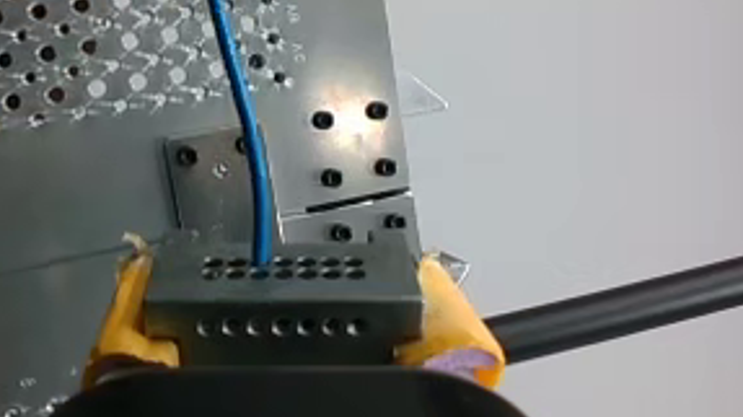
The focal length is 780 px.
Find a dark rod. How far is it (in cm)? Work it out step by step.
Pixel: (651, 301)
Edges: (651, 280), (662, 325)
Span in pixels = √((662 - 651)² + (325 - 280)²) = 46 px
Physical span ≈ 2.8 cm
Depth = focal length · physical span / span in pixels = 780 · 2.8 / 46 = 47.5 cm
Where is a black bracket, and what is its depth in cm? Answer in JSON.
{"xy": [218, 180], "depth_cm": 38.7}
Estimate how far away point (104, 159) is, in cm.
38.1
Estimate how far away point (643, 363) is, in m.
0.486
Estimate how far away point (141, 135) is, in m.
0.383
